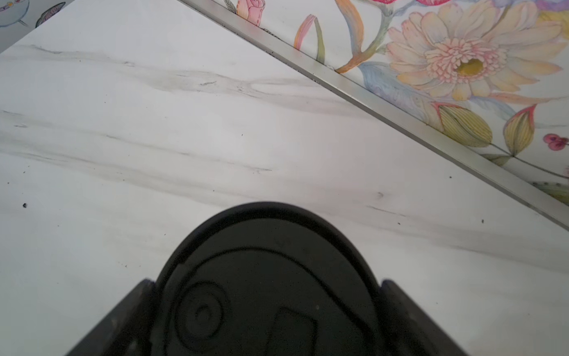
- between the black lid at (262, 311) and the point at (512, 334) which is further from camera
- The point at (512, 334).
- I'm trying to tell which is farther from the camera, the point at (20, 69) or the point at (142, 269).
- The point at (20, 69).
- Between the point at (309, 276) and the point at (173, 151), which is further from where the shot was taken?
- The point at (173, 151).
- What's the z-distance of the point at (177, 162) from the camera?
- 29.8 centimeters.
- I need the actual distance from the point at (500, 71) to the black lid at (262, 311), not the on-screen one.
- 30.2 centimeters.
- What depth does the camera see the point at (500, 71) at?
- 26.4 centimeters.
